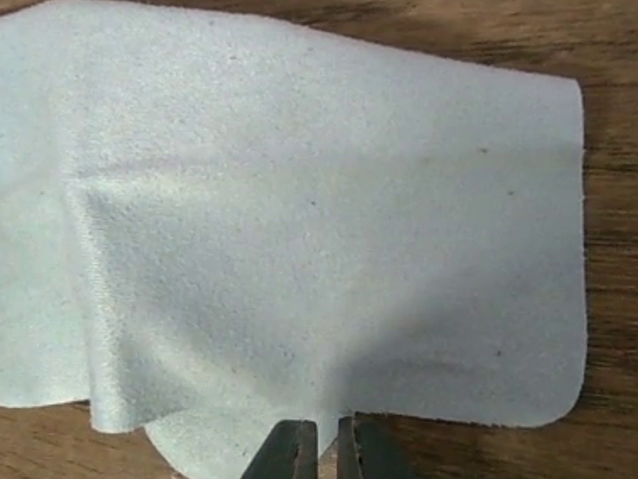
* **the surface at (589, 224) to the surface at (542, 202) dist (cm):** 0.7
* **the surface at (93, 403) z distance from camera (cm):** 10.4
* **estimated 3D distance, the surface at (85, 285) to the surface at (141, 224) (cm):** 1.3
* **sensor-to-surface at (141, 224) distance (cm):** 10.1
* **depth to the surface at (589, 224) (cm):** 8.6
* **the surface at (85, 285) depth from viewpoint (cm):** 10.2
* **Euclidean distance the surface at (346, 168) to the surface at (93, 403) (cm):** 5.4
